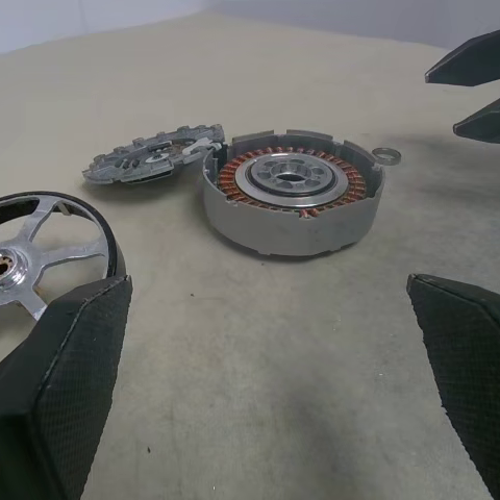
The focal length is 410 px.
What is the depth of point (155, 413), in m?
0.124
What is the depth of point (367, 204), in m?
0.175
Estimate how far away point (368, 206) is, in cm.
17.6
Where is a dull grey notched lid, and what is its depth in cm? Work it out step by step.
Pixel: (146, 160)
Opposite edges: (83, 176), (224, 138)
Size in the image = sqrt((224 - 83)**2 + (176 - 138)**2) = 146 px
True size ~ 7.8 cm
Distance from the camera = focal length * true size / size in the image = 410 * 7.8 / 146 = 21.9 cm
